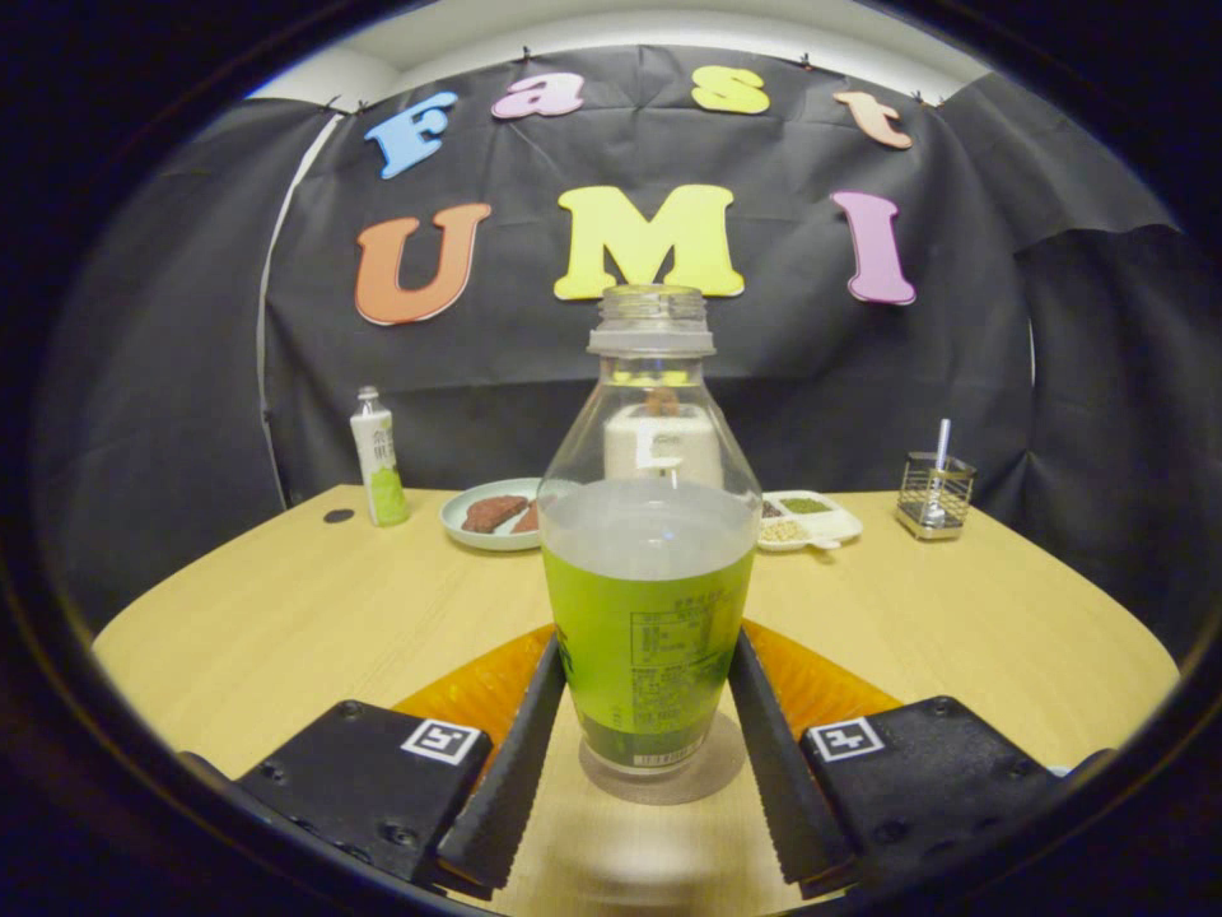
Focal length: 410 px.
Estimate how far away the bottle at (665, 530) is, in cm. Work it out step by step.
True size: about 5.6 cm
Opposite edges: (541, 530), (756, 530)
Size in pixels = 756 - 541 = 215 px
Distance from the camera = focal length * true size / size in pixels = 410 * 5.6 / 215 = 10.7 cm
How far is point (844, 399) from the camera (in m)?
0.670
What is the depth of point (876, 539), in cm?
41.3
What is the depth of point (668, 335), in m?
0.100
